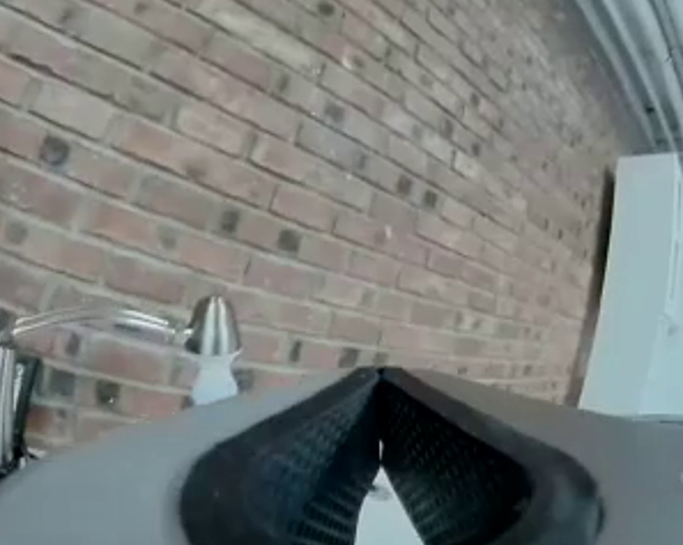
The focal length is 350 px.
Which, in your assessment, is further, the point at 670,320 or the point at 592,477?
the point at 670,320

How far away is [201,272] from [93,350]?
0.601ft

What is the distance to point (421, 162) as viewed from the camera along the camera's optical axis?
0.672m

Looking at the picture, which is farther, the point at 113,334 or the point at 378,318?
the point at 378,318

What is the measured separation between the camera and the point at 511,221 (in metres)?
0.872

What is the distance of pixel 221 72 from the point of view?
1.468ft

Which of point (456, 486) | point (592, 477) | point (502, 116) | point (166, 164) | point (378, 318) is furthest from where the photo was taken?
point (502, 116)

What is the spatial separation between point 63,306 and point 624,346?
157.5cm

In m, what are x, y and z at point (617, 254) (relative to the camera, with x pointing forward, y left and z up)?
(1.152, -1.092, 0.030)

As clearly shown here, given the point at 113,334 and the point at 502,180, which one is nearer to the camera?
the point at 113,334

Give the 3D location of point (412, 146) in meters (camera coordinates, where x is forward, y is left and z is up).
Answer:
(0.654, -0.142, 0.252)

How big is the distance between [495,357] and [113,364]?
2.843 feet

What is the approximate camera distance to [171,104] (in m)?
0.423

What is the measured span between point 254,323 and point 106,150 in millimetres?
322

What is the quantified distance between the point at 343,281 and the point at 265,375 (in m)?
0.204

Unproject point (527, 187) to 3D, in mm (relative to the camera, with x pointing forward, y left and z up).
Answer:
(899, -539, 233)

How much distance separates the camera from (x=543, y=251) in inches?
39.10

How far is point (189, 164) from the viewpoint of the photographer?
0.455 meters

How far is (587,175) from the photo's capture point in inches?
45.14

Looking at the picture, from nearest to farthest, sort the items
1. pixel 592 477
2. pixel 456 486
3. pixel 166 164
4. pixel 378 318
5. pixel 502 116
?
pixel 592 477
pixel 456 486
pixel 166 164
pixel 378 318
pixel 502 116

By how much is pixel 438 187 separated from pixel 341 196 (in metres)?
0.243

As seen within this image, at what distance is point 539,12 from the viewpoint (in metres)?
0.871

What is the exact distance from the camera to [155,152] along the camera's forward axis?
1.402ft
